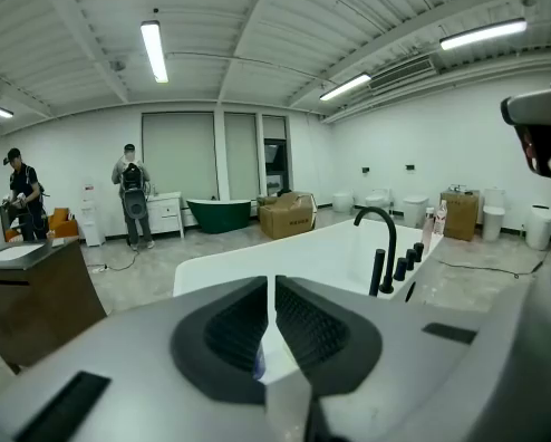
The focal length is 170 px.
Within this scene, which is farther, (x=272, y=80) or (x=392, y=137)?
(x=392, y=137)

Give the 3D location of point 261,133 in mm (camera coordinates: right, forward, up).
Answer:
(-314, 3559, 2030)

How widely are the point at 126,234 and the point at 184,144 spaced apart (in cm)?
223.4

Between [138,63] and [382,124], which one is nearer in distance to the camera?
[138,63]

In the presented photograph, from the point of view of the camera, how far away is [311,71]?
2.293 metres

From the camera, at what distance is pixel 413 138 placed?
2.579 m

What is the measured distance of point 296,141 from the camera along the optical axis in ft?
12.911

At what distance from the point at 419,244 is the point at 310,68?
314.0 cm

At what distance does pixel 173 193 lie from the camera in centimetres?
289.3

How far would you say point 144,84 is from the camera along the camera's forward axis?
1.865 m

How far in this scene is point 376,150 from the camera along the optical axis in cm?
339.9

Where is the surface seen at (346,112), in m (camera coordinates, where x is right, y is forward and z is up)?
(1.738, 3.356, 2.544)

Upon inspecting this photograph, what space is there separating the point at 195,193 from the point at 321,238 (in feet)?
9.844

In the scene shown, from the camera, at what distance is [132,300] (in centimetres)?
120.8

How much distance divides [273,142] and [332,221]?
234.7 centimetres

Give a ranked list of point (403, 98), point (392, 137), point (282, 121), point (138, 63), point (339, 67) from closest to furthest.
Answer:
point (138, 63)
point (339, 67)
point (403, 98)
point (392, 137)
point (282, 121)

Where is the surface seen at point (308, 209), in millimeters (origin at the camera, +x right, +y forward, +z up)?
(545, 2755, 187)

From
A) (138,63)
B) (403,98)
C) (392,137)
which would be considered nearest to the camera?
(138,63)

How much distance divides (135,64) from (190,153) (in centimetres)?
195.0

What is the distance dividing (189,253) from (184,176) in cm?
179.2

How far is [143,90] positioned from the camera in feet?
6.704

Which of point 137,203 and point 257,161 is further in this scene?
point 257,161

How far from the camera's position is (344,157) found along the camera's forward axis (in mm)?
4303
